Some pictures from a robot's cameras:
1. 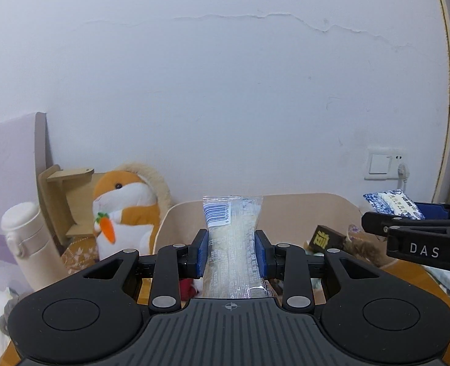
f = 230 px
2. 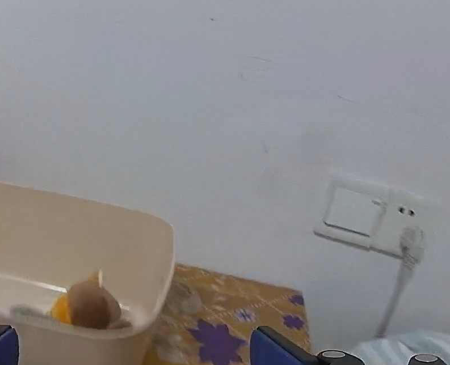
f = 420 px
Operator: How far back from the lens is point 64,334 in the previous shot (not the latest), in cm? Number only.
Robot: 3.9
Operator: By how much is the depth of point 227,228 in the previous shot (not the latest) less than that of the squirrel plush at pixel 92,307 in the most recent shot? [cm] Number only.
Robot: 18.9
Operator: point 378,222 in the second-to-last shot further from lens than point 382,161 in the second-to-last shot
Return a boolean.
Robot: false
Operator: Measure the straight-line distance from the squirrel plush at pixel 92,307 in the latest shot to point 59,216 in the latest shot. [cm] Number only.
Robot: 13.1
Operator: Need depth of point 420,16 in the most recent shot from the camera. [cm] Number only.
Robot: 47.1
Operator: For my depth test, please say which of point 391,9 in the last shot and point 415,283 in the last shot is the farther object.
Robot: point 415,283 in the last shot
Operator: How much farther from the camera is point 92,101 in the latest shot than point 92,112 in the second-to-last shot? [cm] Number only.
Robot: 10.1
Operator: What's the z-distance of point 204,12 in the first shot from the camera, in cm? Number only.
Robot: 36.2
